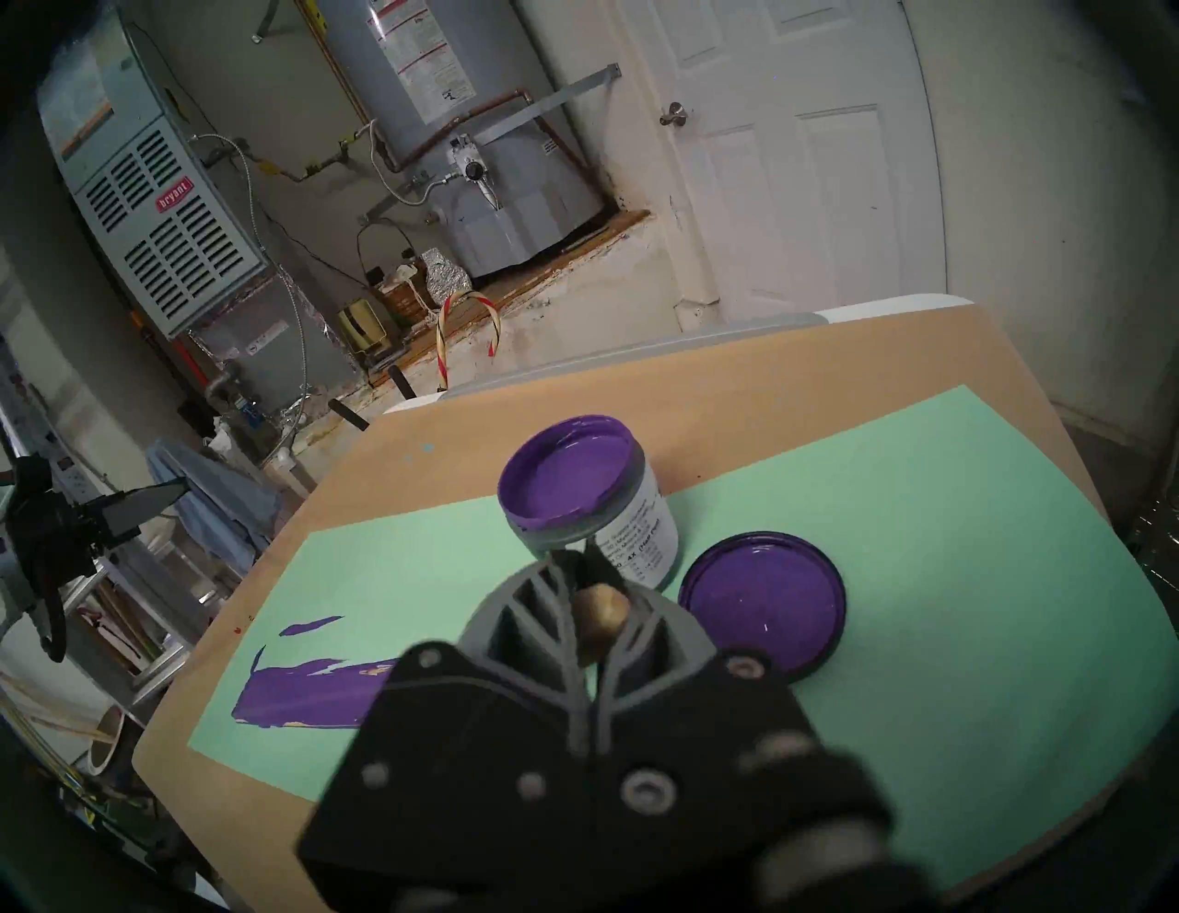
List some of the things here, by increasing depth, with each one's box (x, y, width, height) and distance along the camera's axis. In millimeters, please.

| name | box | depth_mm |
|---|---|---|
| purple jar lid | [678, 532, 168, 149] | 192 |
| purple paint jar | [497, 415, 181, 174] | 213 |
| purple jar lid | [497, 415, 139, 116] | 222 |
| white door | [619, 0, 327, 319] | 952 |
| blue cloth | [145, 438, 136, 137] | 1009 |
| gray water heater | [318, 0, 286, 276] | 1190 |

